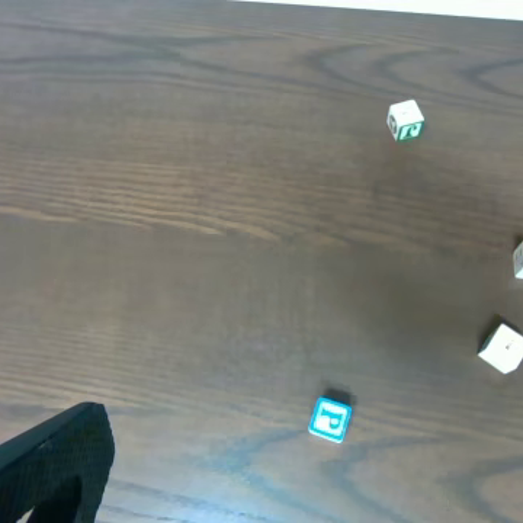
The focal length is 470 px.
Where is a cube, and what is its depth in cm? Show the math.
Position in the image: (404, 115)
Endpoints: (401, 102), (410, 139)
Apparent size = sqrt((410 - 401)**2 + (139 - 102)**2) = 38 px
Physical size ~ 4.1 cm
Distance = focal length * physical size / apparent size = 470 * 4.1 / 38 = 50.7 cm
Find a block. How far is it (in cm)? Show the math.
Position in the image: (504, 347)
Endpoints: (488, 337), (520, 360)
Apparent size = sqrt((520 - 488)**2 + (360 - 337)**2) = 39 px
Physical size ~ 3.4 cm
Distance = focal length * physical size / apparent size = 470 * 3.4 / 39 = 41.0 cm
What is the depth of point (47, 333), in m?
0.458
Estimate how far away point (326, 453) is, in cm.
41.5
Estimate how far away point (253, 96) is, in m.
0.571
